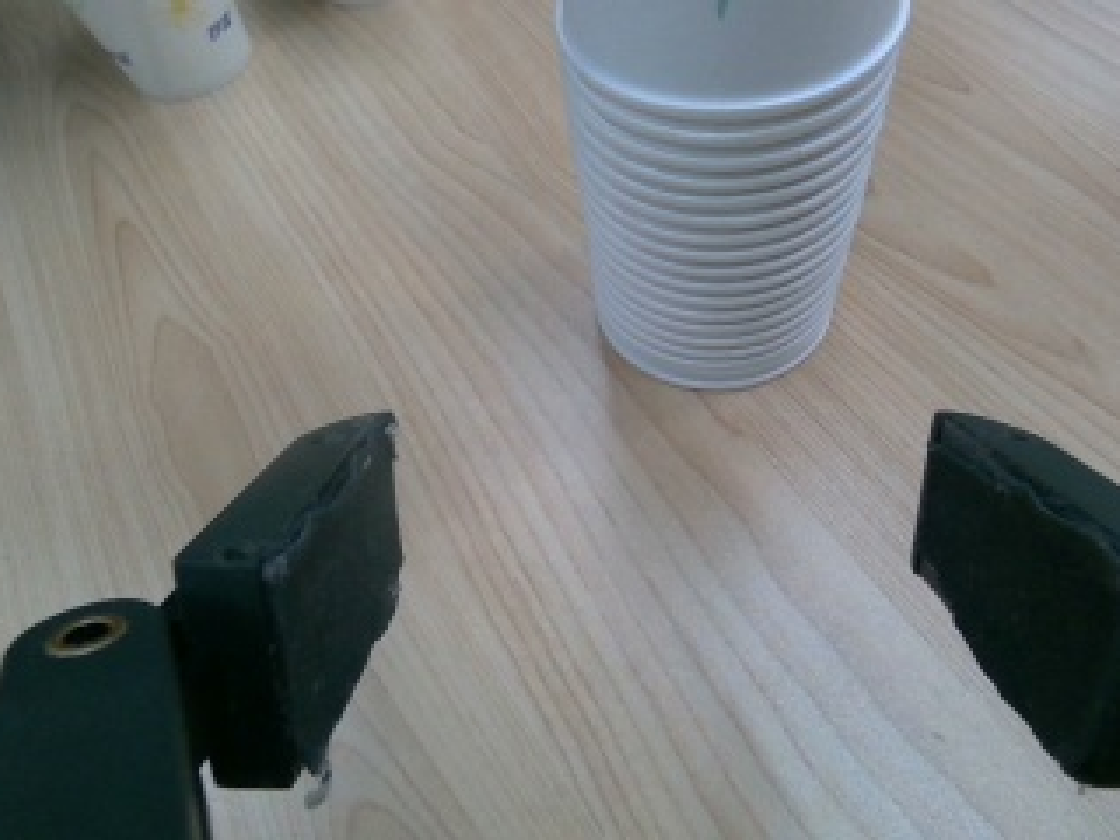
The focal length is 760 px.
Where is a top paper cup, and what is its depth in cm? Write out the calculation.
Location: (719, 61)
Edges: (568, 59), (887, 59)
Size in the image = 887 - 568 = 319 px
True size ≈ 6.1 cm
Distance = focal length · true size / size in the image = 760 · 6.1 / 319 = 14.5 cm
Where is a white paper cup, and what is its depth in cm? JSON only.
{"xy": [180, 43], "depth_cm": 30.8}
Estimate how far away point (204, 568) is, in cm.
6.4
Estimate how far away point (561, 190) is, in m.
0.270
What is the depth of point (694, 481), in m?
0.206
